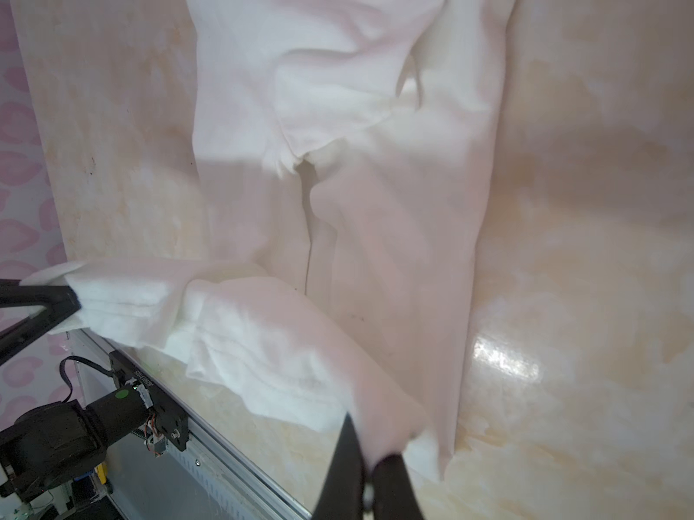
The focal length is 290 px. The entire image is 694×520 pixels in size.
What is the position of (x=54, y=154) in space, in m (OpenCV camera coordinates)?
(-0.428, -0.146, 0.457)

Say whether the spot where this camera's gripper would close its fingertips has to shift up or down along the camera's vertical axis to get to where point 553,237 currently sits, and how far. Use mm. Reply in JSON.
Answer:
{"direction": "up", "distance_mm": 61}

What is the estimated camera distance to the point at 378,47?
0.142 m

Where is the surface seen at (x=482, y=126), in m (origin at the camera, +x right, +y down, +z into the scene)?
(0.068, -0.062, 0.141)

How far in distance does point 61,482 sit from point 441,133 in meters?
0.539

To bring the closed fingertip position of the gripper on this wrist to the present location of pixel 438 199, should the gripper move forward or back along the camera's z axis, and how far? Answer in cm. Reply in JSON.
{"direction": "forward", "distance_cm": 6.6}

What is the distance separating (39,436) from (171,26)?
1.511ft

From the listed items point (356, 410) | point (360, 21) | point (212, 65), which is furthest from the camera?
point (212, 65)

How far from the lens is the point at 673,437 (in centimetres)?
13.0

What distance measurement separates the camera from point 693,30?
9.9 centimetres

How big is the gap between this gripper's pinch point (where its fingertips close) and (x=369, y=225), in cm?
11.3

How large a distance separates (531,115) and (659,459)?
171 mm

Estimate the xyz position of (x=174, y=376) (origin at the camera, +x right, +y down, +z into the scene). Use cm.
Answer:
(-23.7, 15.1, 42.0)

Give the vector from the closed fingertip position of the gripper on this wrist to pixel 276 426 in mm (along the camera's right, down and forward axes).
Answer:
(-78, 114, 219)

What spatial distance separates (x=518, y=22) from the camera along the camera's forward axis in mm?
126

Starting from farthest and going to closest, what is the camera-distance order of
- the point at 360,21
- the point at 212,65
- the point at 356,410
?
the point at 212,65 > the point at 360,21 > the point at 356,410

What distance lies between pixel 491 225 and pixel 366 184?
2.92 inches

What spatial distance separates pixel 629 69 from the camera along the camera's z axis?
0.363 ft

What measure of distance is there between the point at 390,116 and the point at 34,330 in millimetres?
220

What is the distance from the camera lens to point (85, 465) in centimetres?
38.7

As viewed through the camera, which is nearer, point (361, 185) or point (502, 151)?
point (502, 151)

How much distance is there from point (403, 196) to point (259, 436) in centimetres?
30.8

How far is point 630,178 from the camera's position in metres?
0.118

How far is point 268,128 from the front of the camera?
7.97 inches

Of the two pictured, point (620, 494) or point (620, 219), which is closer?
point (620, 219)

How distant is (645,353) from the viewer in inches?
5.06
